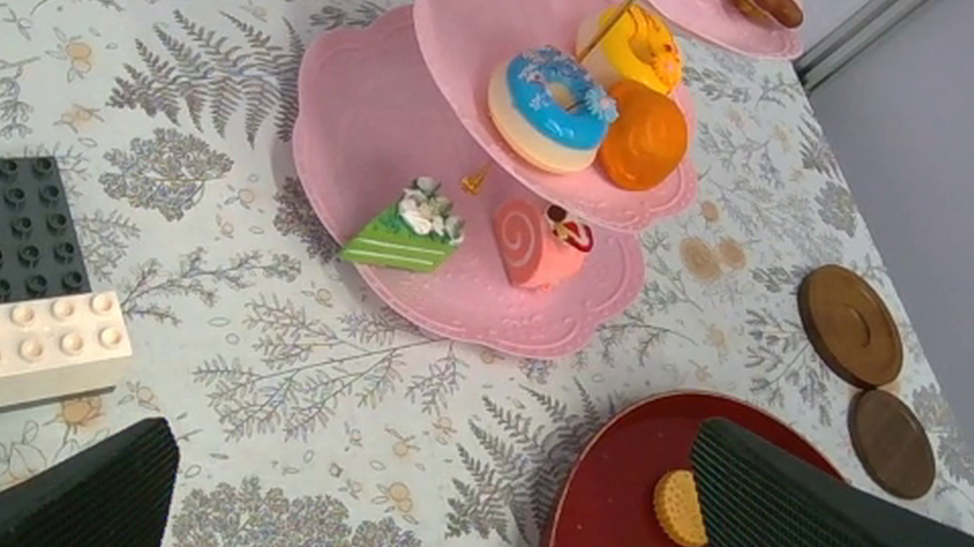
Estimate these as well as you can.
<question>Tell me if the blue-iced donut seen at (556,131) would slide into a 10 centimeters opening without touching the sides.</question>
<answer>yes</answer>
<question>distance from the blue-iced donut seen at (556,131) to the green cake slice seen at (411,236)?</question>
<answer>101 millimeters</answer>
